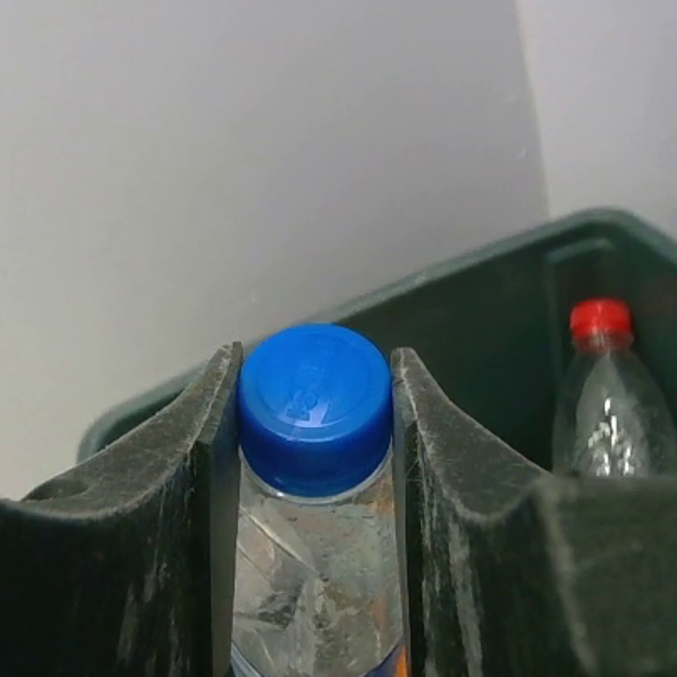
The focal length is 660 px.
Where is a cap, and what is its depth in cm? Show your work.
Position in the image: (317, 409)
Opposite edges: (315, 325), (315, 496)
Size in pixels = 496 - 325 = 171 px
Actual size: about 3.2 cm
Depth = focal length * actual size / size in pixels = 660 * 3.2 / 171 = 12.4 cm
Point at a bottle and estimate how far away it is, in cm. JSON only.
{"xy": [317, 592], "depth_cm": 14.2}
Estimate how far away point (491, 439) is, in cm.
9.3
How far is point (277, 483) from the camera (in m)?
0.12
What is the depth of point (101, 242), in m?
0.39
